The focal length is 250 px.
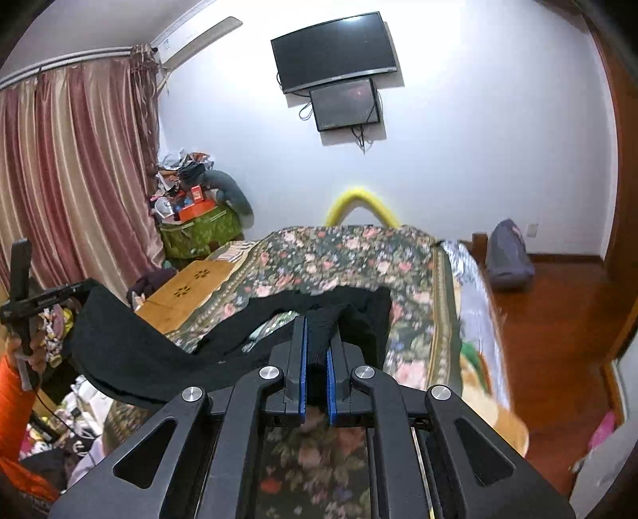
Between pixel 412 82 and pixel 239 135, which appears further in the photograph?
pixel 239 135

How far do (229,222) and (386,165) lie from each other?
1.255 meters

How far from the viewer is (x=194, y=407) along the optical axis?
0.197 ft

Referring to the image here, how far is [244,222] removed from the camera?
201.5cm

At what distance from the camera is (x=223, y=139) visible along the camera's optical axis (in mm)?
1678

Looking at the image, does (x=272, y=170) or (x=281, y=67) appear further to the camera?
(x=272, y=170)

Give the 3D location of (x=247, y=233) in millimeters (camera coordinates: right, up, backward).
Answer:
(-556, 275, -2069)

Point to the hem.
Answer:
[132,351]

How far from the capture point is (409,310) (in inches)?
18.65

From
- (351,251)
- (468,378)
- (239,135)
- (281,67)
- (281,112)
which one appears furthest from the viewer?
(239,135)

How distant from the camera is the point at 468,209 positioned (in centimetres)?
132.2

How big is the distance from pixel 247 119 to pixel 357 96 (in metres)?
0.832

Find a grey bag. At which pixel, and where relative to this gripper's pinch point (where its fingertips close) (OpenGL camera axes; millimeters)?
(509, 260), offset (1108, 66, -927)

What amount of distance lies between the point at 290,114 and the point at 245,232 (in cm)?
107.4

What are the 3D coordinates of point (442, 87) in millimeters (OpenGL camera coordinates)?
(757, 1022, -992)

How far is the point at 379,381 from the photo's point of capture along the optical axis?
0.075 metres

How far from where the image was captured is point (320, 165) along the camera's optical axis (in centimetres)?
154.7

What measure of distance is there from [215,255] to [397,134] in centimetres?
126.1

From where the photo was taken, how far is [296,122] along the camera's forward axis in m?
1.436

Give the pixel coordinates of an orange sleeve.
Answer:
[12,403]

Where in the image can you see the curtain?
(72, 180)
